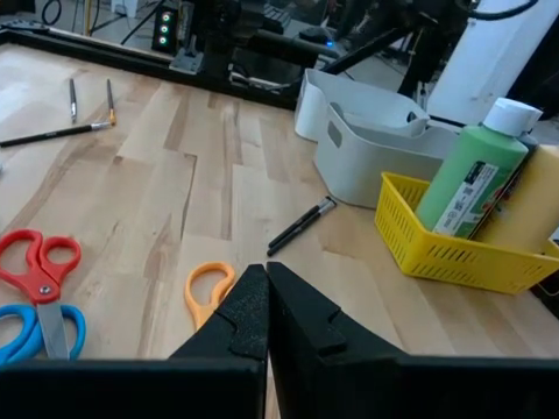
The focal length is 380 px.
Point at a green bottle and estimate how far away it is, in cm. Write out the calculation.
Position in the image: (482, 162)
Edges: (453, 150), (504, 184)
Apparent size = √((504 - 453)² + (184 - 150)²) = 61 px
Physical size ≈ 4.7 cm
Distance = focal length × physical size / apparent size = 380 × 4.7 / 61 = 29.3 cm
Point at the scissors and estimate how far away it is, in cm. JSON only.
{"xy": [195, 309], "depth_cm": 25.4}
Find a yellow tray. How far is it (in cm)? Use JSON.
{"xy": [432, 256], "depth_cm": 33.0}
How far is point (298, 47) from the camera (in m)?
1.055
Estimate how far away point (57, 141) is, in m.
0.410
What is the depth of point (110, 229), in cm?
30.8
